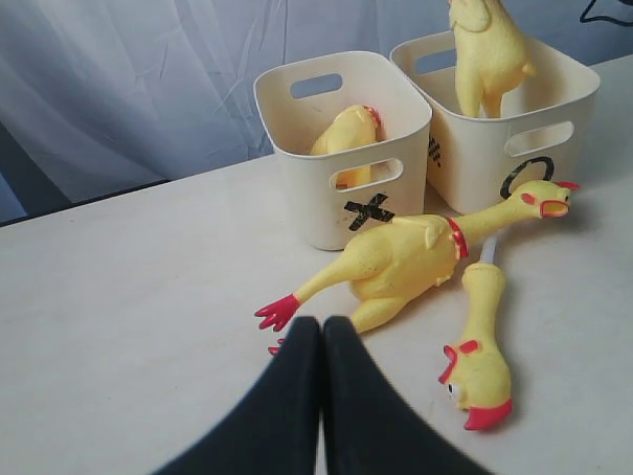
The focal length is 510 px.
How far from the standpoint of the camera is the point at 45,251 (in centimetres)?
68.8

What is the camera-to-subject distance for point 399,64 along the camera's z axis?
695 millimetres

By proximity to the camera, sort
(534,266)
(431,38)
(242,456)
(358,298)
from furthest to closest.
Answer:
(431,38)
(534,266)
(358,298)
(242,456)

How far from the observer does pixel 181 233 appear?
0.678 m

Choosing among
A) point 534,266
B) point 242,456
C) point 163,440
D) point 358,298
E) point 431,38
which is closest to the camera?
point 242,456

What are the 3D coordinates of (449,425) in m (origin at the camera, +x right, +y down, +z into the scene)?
(0.111, 0.157, 0.441)

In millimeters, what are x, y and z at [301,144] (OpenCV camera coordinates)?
(-22, -138, 761)

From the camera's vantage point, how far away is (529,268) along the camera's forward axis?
0.557m

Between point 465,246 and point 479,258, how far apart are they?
70mm

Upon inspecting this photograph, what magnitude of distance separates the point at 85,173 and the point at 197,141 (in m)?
0.263

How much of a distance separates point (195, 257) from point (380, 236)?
0.830 ft

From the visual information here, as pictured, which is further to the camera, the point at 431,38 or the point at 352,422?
the point at 431,38

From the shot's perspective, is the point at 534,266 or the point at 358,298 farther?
the point at 534,266

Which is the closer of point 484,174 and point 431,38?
point 484,174

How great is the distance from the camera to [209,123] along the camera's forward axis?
35.59 inches

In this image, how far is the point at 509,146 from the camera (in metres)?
0.570

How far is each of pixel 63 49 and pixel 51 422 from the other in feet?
1.864

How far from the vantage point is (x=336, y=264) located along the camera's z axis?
48.5cm

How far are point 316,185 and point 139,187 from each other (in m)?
0.643

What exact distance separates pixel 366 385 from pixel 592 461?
406mm

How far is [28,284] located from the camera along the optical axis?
64.3 centimetres

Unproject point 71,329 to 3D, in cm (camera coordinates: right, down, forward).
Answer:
(-26.9, 10.0, 57.7)

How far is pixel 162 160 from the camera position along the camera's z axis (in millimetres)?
977
